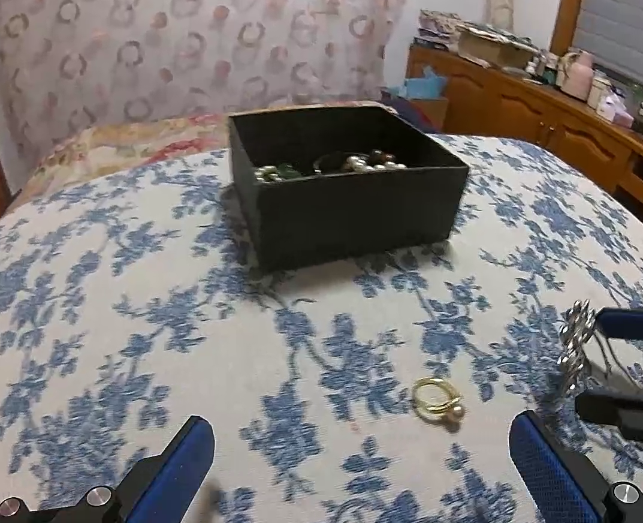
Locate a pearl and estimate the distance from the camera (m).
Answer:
(438, 399), 0.148 m

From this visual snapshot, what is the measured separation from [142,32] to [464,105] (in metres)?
1.710

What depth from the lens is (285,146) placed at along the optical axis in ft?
0.947

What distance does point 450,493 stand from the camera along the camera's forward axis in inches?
4.52

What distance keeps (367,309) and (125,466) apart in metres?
0.140

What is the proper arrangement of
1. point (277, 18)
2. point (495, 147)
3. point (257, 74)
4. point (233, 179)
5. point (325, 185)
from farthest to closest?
point (257, 74) > point (277, 18) > point (495, 147) > point (233, 179) > point (325, 185)

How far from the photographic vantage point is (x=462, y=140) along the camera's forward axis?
1.344 ft

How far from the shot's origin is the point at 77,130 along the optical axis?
1.627 m

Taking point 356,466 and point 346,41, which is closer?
point 356,466

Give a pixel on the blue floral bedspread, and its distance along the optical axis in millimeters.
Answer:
(124,325), 176 millimeters

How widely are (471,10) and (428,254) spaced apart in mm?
2421

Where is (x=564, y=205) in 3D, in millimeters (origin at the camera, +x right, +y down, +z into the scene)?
(239, -65, 309)

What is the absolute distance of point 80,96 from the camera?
1.526 meters

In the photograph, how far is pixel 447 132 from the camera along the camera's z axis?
1.854 meters

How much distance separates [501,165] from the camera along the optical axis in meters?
0.364

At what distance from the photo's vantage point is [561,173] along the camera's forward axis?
38.2cm

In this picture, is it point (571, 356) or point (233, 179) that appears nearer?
point (571, 356)

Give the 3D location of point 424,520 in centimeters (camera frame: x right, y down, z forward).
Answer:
(3.6, 9.4, 10.7)

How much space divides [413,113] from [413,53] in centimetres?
95.9
